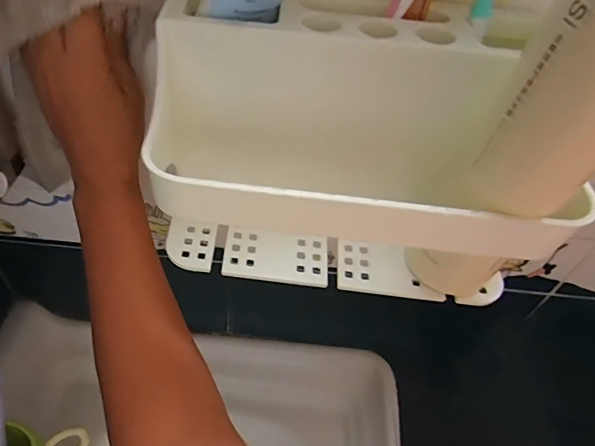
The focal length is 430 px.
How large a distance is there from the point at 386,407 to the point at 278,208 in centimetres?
38.6

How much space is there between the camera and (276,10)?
0.252 meters

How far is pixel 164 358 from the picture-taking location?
0.269 meters

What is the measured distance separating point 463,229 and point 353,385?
358mm

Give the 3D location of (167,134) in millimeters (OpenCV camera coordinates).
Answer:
(-80, -54, 262)

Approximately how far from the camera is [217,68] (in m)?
0.243

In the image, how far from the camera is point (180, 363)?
0.903 feet

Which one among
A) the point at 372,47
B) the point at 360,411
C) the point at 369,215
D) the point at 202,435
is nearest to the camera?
the point at 369,215

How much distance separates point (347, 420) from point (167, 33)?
45.8cm

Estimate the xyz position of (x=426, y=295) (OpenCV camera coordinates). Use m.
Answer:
(0.078, 0.045, 0.277)

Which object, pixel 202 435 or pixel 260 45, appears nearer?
pixel 260 45

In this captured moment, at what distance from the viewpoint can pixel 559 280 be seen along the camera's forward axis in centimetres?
46.2

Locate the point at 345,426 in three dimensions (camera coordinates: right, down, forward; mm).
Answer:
(56, 244, 510)

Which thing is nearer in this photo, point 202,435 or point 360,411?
point 202,435

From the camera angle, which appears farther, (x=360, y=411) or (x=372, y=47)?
(x=360, y=411)

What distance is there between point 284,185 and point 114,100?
0.403ft

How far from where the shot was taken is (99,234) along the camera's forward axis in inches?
11.08

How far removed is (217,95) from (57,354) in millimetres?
427

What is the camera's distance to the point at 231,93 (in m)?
0.252

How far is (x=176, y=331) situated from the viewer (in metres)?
0.285

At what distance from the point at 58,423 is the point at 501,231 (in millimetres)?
506

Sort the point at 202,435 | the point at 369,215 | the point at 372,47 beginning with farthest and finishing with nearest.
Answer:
the point at 202,435 > the point at 372,47 > the point at 369,215

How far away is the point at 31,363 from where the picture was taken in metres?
0.475
